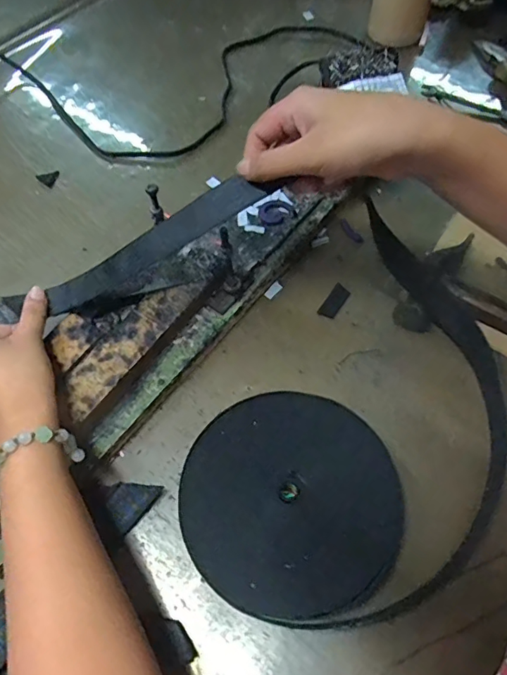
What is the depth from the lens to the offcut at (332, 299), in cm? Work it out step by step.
Opposite edges: (344, 287), (323, 317)
Actual span parallel to the image plane ≈ 3.4 cm
Span in pixels = √((344 − 323)² + (317 − 287)²) = 37 px
Focal length ≈ 480 px
Distance = focal length × actual span ÷ span in pixels = 480 × 3.4 ÷ 37 = 44.1 cm
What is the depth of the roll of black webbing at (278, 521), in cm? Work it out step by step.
Opposite edges: (291, 391), (291, 622)
Actual span parallel to the image plane ≈ 17.0 cm
Span in pixels = 622 − 391 = 231 px
Distance = focal length × actual span ÷ span in pixels = 480 × 17.0 ÷ 231 = 35.3 cm
